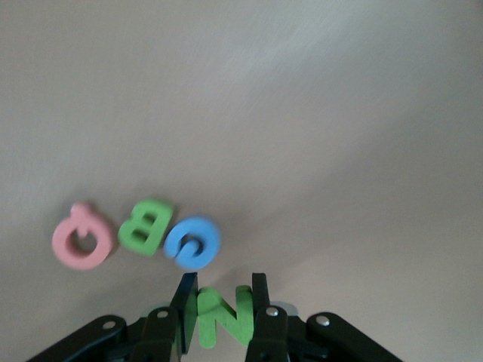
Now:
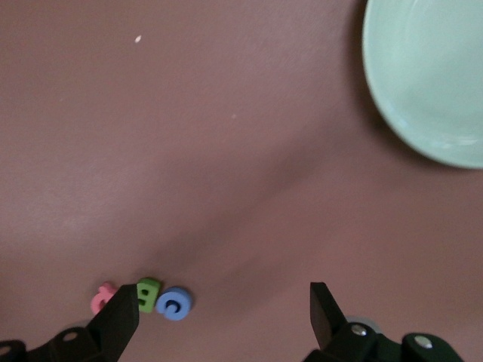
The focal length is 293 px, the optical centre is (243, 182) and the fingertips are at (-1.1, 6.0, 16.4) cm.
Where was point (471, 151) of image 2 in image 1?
out of view
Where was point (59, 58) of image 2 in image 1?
out of view
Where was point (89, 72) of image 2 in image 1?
out of view
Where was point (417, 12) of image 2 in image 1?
out of view
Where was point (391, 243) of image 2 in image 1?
out of view
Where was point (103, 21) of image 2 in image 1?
out of view
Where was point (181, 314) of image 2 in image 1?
[203, 260]
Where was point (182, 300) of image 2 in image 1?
[207, 236]
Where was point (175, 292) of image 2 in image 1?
[198, 221]
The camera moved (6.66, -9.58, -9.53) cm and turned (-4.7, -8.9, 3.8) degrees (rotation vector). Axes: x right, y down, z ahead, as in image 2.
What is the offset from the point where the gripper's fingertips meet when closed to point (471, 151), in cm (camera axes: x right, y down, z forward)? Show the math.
Same point in image 1: out of view, so can't triangulate
Estimated depth: about 22.9 cm
Right of the camera: about 18.1 cm
Down from the camera: about -2.5 cm
From the fingertips = (right, down, depth) - fingertips = (18.1, -2.5, 22.9) - (-1.1, 6.0, 16.4) = (19.2, -8.5, 6.5) cm
Is that point where the fingertips would close? no
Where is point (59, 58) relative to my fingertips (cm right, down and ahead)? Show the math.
Same point in image 1: out of view, so can't triangulate
Estimated depth: about 23.7 cm
Right of the camera: about -15.0 cm
Down from the camera: about -10.2 cm
From the fingertips = (right, down, depth) - fingertips = (-15.0, -10.2, 23.7) - (-1.1, 6.0, 16.4) = (-13.9, -16.2, 7.3) cm
Is that point where the fingertips would close? no
